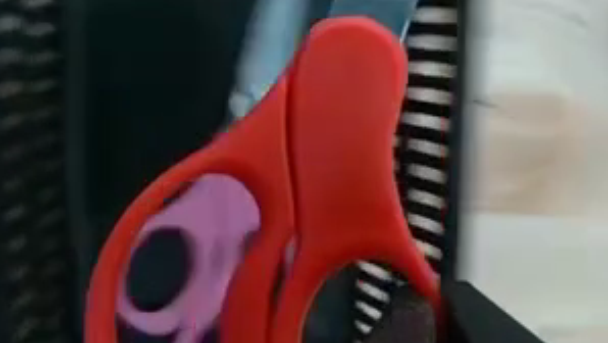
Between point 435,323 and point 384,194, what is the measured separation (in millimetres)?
23

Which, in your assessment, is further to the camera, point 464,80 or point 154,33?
point 154,33

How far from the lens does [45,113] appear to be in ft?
0.578

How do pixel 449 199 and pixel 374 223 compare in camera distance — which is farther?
pixel 449 199

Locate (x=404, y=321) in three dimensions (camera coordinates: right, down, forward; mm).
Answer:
(14, 20, 87)

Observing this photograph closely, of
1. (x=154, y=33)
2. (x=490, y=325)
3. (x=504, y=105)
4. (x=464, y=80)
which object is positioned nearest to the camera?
(x=490, y=325)

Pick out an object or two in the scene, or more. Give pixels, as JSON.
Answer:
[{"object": "black mesh basket", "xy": [33, 129]}]

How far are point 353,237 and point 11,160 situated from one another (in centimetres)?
9.2

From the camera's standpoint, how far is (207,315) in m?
0.193

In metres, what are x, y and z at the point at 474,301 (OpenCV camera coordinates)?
(0.025, 0.019, 0.095)

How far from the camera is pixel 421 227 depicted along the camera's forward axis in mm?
177

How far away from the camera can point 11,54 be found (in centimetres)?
15.6

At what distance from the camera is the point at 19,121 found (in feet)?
0.524

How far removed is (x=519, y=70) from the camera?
221 mm

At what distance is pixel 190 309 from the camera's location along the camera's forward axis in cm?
19.3

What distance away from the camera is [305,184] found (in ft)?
0.334

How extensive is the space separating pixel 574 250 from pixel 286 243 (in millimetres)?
171

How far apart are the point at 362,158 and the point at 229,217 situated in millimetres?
95
